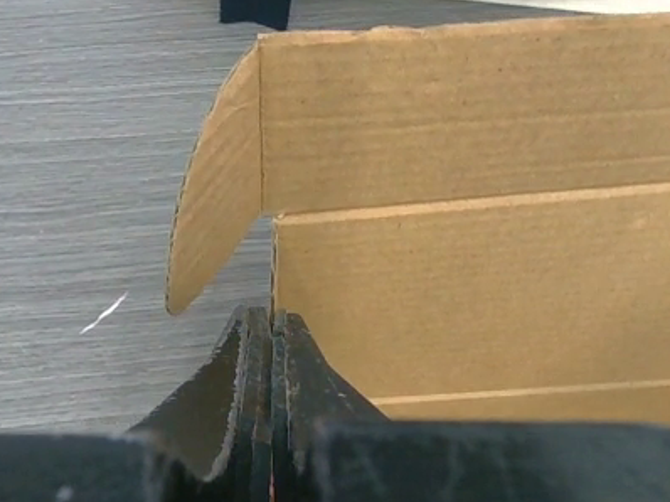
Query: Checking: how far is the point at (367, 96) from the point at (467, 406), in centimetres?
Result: 12.9
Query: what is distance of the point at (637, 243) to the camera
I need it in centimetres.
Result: 18.1
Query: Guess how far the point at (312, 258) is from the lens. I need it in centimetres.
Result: 17.1
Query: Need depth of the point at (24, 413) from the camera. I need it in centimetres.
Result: 25.3
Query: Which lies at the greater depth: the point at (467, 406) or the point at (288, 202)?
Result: point at (467, 406)
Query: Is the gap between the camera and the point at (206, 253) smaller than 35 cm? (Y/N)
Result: Y.
